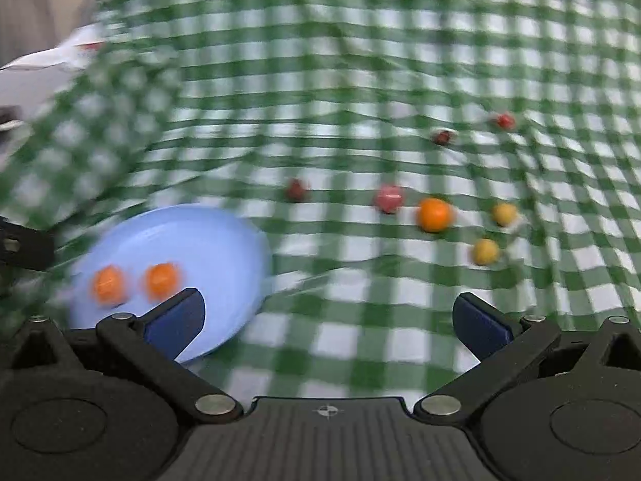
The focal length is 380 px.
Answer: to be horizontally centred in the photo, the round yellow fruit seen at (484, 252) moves left.
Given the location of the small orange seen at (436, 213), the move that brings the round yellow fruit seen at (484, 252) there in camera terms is 1.7in to the left, 1.5in up and 1.5in forward.
